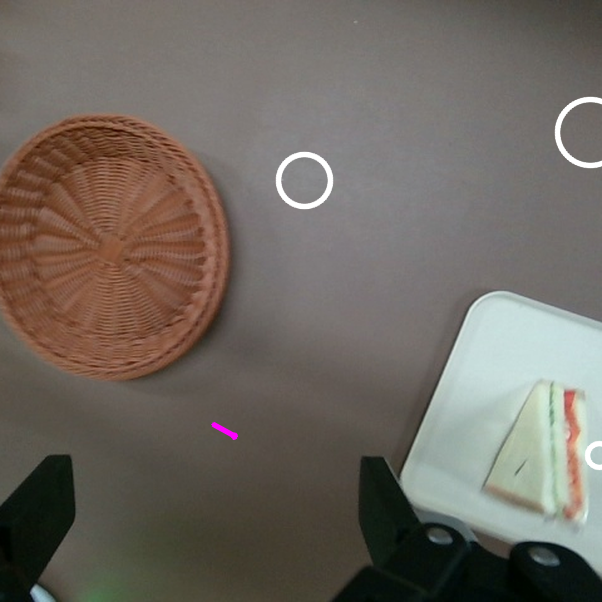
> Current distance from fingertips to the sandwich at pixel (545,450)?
Distance from the fingertips to the sandwich at pixel (545,450): 17.5 in.
